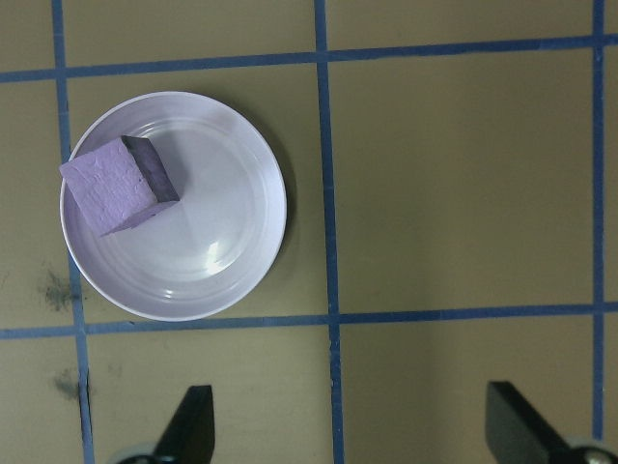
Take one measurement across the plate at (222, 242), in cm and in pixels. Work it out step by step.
Real size ≈ 19.7 cm
Edges: (172, 92), (172, 320)
Size in pixels = 320 - 92 = 228 px
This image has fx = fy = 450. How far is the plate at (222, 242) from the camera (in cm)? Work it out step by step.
Distance = focal length · real size / size in pixels = 450 · 19.7 / 228 = 38.9 cm
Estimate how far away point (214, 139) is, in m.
0.401
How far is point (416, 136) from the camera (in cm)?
39.9
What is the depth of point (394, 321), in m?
0.410
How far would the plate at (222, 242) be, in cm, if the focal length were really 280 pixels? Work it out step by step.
Distance = focal length · real size / size in pixels = 280 · 19.7 / 228 = 24.2 cm
